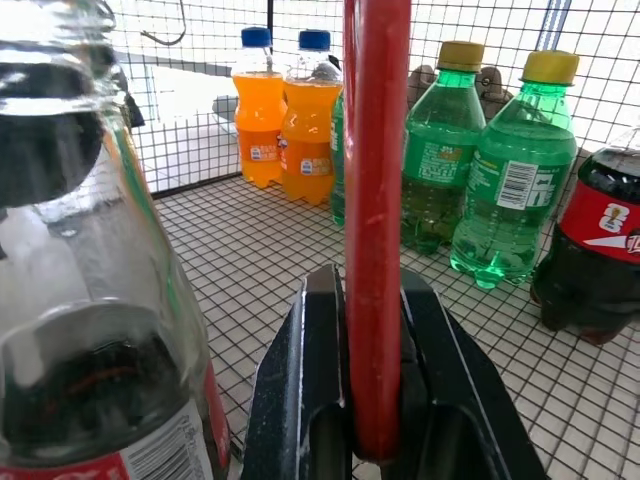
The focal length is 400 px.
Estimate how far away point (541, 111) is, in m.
0.256
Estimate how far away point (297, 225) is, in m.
0.376
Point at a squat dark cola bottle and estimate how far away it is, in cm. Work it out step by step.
Pixel: (585, 287)
Edge pixels: (585, 162), (585, 338)
Span in pixels = 338 − 162 = 176 px
Physical span ≈ 11.3 cm
Depth = focal length × physical span ÷ span in pixels = 400 × 11.3 ÷ 176 = 25.7 cm
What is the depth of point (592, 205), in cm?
22.3
